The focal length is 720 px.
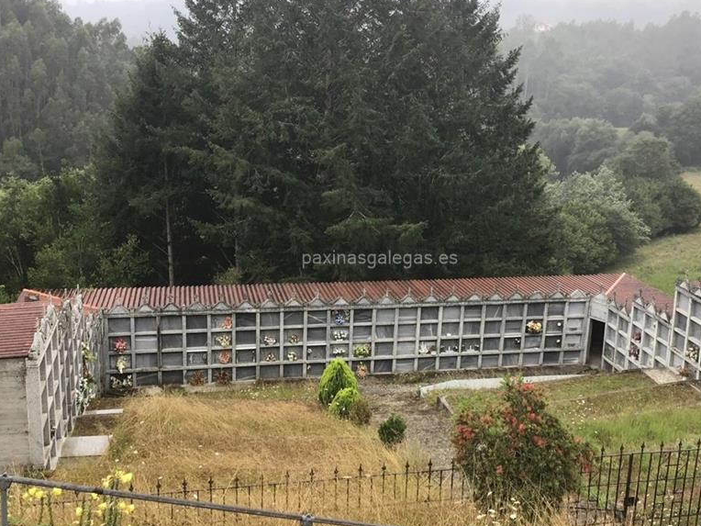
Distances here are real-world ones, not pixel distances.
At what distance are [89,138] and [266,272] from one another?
39.9m

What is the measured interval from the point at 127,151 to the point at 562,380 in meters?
16.3

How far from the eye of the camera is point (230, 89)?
22814 mm

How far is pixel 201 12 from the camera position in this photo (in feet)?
88.8

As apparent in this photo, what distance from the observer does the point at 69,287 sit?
22.6 metres

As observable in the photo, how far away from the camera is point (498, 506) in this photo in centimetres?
796

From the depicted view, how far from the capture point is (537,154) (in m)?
26.3

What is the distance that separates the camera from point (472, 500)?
26.9ft

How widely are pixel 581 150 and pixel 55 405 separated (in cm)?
6267

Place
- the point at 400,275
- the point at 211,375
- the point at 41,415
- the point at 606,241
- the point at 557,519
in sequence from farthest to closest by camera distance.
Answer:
the point at 606,241
the point at 400,275
the point at 211,375
the point at 41,415
the point at 557,519

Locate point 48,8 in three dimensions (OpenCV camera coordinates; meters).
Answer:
(-32.11, -27.04, 77.91)

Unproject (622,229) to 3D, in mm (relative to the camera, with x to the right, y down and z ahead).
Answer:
(13372, -1670, 34909)

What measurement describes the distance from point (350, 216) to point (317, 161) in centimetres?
197

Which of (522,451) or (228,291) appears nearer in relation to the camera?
(522,451)

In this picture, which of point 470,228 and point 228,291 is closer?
point 228,291

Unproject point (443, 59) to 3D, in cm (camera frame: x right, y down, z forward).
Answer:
(313, -684, 2404)

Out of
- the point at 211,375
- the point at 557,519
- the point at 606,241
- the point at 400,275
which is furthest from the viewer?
the point at 606,241

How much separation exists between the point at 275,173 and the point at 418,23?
6.94 m

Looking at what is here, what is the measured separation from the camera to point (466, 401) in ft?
48.2

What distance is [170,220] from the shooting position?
84.4 ft

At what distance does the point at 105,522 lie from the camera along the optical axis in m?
6.27

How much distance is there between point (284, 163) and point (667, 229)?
2718cm

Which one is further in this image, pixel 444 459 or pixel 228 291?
pixel 228 291
